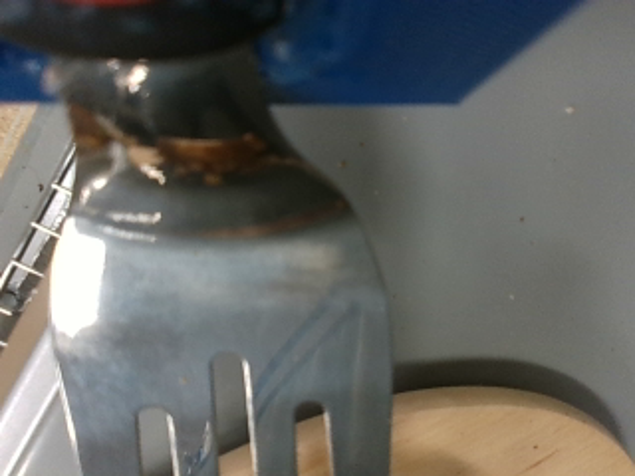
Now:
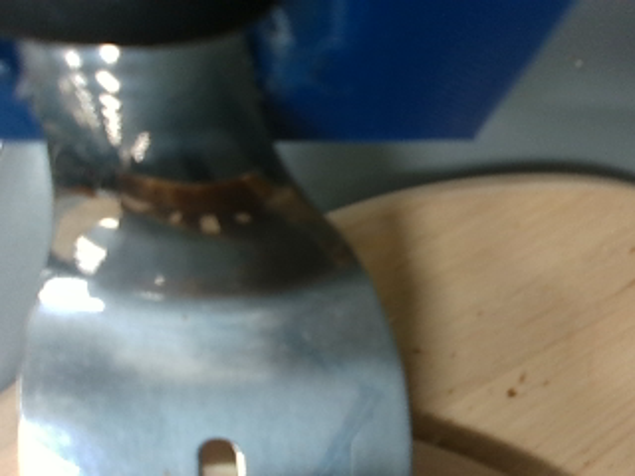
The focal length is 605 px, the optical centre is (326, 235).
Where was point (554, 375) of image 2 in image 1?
out of view
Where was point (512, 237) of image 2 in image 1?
[459, 438]
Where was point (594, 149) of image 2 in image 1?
[516, 352]
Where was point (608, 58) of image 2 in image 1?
[531, 294]
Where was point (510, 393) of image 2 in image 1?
out of view
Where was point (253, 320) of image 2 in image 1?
moved
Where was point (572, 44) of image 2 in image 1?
[507, 285]
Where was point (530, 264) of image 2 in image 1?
[469, 455]
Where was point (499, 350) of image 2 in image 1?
out of view
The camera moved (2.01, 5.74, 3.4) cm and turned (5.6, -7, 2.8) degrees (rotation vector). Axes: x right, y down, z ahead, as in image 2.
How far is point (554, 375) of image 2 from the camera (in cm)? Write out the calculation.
Same point in image 1: out of view, so can't triangulate
Depth: about 10.1 cm
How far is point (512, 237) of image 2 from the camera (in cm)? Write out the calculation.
Same point in image 1: (459, 438)
Lens distortion: small
Without the rotation = (459, 438) rotated by (-5.6, 7, -2.8) degrees = (558, 506)
Shift in y = 506 - 237 = 269 px
Pixels from centre = 506 - 235 = 271 px
Depth = (focal length * move down - pixels from centre * move ahead) / shift = (605 * 5.74 - 271 * 3.4) / 269 = (3472.7 - 921.4) / 269 = 2551.3 / 269 = 9.5 cm
